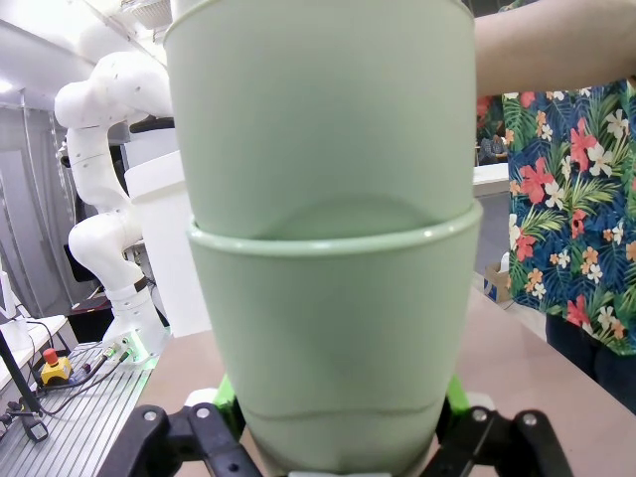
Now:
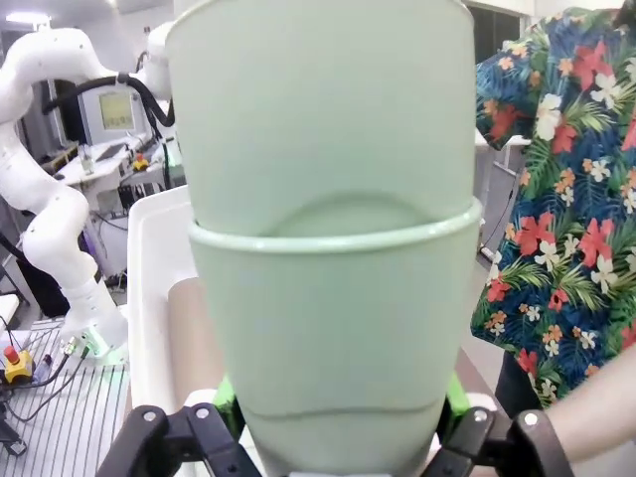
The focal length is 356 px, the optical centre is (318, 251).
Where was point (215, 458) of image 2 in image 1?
on the gripper
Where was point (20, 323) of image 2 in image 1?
hidden
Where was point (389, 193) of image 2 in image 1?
moved
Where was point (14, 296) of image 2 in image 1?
[61, 316]
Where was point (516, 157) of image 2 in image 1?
hidden
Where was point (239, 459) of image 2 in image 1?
on the gripper
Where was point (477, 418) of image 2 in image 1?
on the gripper
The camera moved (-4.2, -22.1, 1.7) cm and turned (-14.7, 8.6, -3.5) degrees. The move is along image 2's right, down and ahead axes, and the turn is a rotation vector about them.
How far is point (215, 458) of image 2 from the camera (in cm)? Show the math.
Same point in image 1: it moves with the camera, so can't triangulate
Estimated depth ≈ 7.8 cm
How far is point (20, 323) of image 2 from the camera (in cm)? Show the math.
Same point in image 1: hidden, so can't triangulate
Estimated depth ≈ 189.1 cm
